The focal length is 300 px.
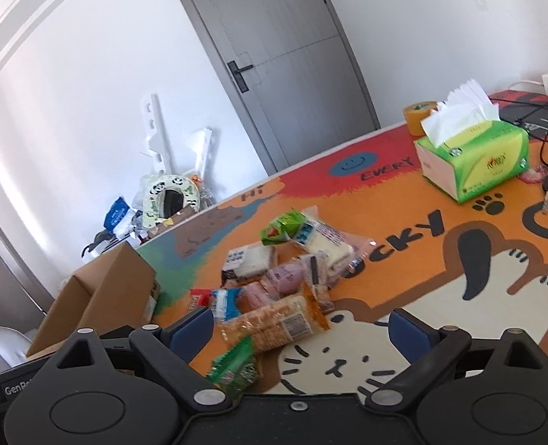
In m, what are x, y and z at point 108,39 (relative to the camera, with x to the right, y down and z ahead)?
(-1.160, -1.257, 1.553)

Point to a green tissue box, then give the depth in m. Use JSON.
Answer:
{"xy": [476, 157], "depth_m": 0.275}

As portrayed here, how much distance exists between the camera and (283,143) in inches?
79.14

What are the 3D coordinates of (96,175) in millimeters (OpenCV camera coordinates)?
(-1339, -369, 1974)

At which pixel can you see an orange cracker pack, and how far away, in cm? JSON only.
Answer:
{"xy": [276, 322], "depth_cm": 25.2}

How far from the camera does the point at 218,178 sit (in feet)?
6.82

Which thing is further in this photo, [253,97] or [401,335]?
[253,97]

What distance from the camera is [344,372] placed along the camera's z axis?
212 mm

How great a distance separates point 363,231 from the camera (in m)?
0.35

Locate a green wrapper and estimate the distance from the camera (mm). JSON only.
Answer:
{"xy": [234, 370], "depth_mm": 220}

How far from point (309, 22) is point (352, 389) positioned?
204.1 centimetres

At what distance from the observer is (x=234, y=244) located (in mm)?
480

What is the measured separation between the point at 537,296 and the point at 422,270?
11.5 centimetres

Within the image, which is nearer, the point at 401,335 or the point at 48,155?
the point at 401,335

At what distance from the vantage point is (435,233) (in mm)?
291

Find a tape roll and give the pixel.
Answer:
(418, 115)

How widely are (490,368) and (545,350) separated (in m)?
0.17

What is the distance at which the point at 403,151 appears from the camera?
19.15 inches

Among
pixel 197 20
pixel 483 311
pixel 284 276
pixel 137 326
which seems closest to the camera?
pixel 483 311

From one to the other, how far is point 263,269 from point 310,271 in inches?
3.24

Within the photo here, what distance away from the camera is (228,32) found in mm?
1644
